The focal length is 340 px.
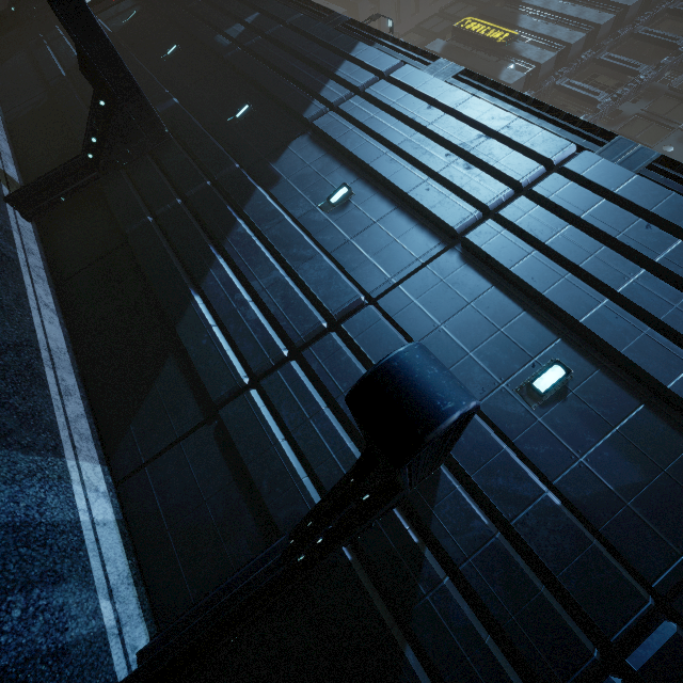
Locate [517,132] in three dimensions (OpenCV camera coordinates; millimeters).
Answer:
(4173, -4959, 8117)

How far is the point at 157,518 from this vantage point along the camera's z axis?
232 inches

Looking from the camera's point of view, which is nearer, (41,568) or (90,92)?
(41,568)

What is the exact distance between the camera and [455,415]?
6.68ft

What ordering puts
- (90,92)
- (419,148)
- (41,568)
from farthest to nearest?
(90,92) → (419,148) → (41,568)

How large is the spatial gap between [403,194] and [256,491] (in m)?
6.96

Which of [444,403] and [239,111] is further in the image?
[239,111]

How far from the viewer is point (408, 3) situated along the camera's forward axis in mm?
41125

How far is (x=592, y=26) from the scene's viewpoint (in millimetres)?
25578

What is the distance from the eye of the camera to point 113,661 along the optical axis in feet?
14.3

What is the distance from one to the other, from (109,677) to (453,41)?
39.6 meters

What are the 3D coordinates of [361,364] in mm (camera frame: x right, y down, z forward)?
(366, 425, 6324)

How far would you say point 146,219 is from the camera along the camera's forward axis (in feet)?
30.5

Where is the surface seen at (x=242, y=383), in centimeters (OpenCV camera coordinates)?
(-189, 81, 655)

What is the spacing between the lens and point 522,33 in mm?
26938

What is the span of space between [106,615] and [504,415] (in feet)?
21.2

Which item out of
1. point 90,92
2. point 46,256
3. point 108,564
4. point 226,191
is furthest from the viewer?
point 90,92

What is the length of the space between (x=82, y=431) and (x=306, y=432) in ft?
14.4

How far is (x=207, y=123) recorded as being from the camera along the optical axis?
1122cm

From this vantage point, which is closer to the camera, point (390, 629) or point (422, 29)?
point (390, 629)

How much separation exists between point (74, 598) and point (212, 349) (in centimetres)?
415

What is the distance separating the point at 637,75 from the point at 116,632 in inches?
1509

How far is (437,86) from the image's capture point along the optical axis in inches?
373
